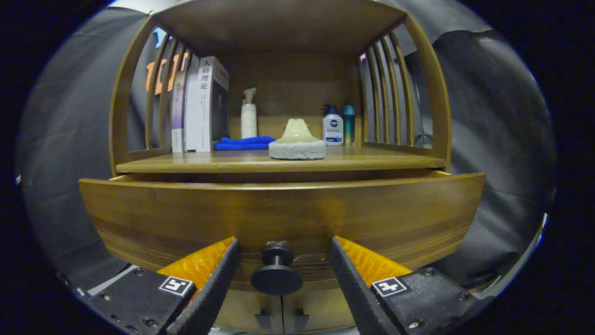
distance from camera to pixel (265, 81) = 0.507 meters.
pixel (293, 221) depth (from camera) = 0.140 meters.
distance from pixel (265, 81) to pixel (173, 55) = 0.305 meters.
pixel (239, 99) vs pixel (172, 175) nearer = Pixel (172, 175).
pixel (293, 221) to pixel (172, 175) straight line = 0.182 meters.
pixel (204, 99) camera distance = 0.348 meters.
